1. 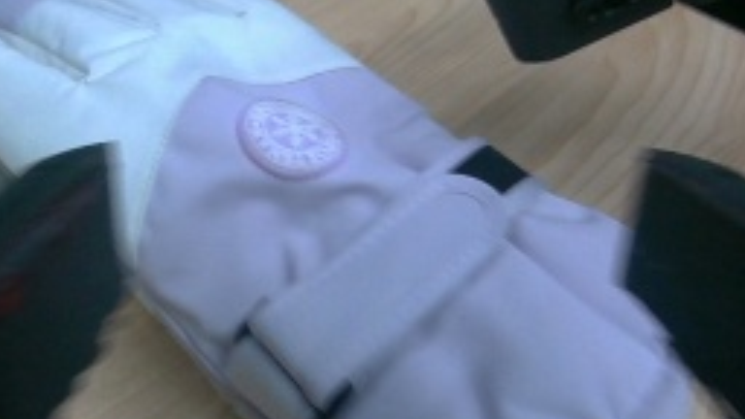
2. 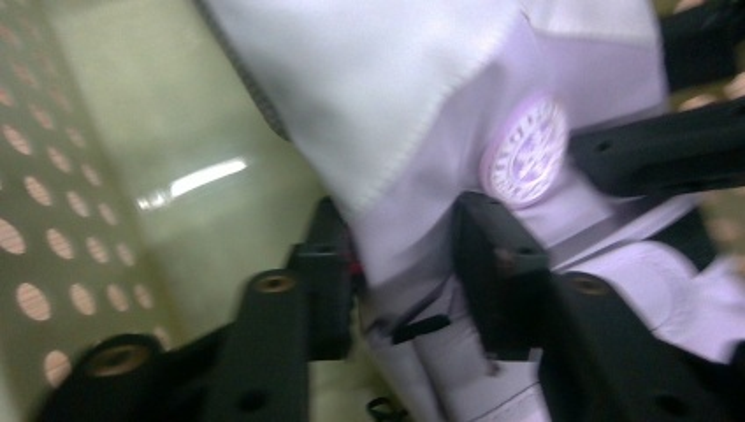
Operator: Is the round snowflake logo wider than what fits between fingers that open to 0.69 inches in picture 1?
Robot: yes
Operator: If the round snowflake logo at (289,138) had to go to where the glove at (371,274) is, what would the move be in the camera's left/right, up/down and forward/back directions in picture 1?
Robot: right 0.8 inches, then down 1.3 inches, then back 0.7 inches
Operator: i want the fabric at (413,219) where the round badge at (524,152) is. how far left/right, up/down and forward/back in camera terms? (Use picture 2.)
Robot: right 0.9 inches, then up 0.6 inches, then back 0.1 inches
